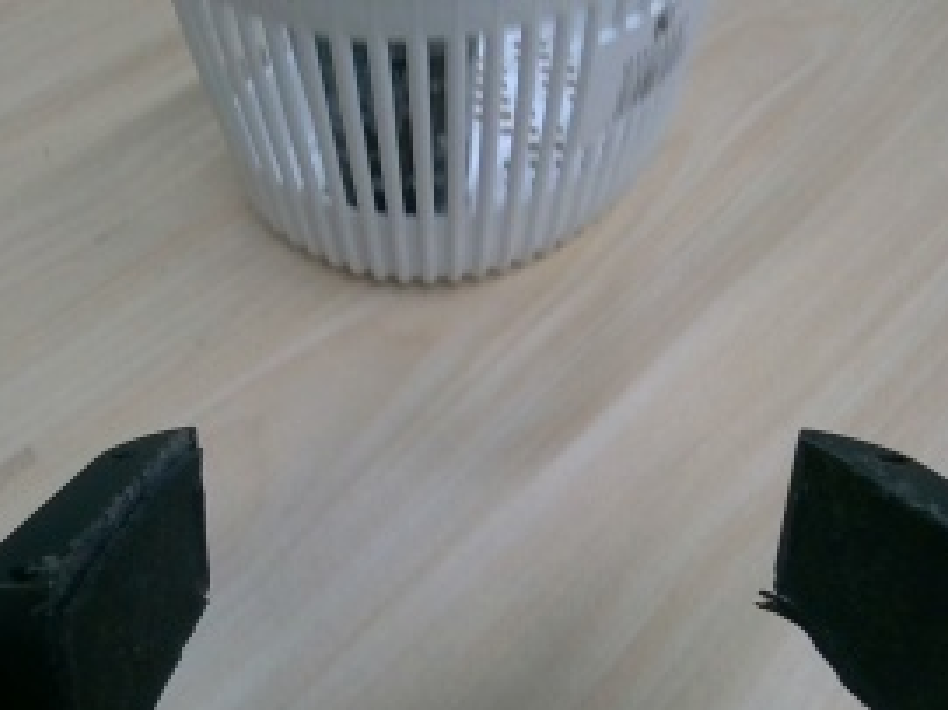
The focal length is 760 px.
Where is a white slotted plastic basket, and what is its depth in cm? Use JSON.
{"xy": [446, 124], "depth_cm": 17.3}
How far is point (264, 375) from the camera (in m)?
0.214
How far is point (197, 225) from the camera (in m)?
0.247
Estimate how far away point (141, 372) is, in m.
0.217
